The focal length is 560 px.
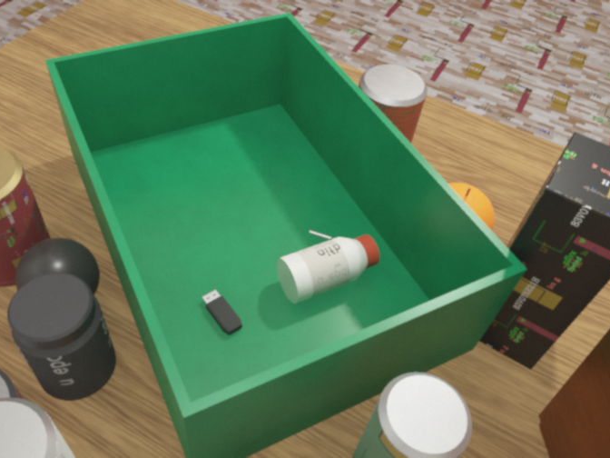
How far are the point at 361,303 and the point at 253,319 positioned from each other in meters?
0.101

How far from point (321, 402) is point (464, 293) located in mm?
128

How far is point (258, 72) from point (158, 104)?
0.396 feet

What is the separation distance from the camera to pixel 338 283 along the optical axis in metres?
0.505

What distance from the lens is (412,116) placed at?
544 millimetres

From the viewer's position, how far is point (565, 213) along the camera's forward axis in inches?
14.91

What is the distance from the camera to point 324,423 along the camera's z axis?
0.445 meters

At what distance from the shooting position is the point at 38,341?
14.35 inches

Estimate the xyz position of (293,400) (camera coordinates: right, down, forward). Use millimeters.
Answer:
(-8, 116, 380)

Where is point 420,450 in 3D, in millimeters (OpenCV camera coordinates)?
(62, 119, 304)

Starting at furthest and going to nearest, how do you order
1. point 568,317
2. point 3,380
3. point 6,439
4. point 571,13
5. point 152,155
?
point 571,13 > point 152,155 > point 568,317 > point 3,380 > point 6,439

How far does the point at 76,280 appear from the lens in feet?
1.298

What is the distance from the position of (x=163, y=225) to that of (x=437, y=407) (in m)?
0.335

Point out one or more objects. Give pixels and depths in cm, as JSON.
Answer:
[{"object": "jar", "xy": [63, 335], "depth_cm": 36.8}, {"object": "box", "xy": [574, 243], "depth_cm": 38.9}, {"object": "bottle", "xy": [325, 266], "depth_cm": 49.3}]

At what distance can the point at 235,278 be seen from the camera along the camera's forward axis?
52.3cm

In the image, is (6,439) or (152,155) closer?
(6,439)

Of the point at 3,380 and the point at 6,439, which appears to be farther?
the point at 3,380

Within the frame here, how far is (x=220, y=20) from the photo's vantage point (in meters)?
0.820
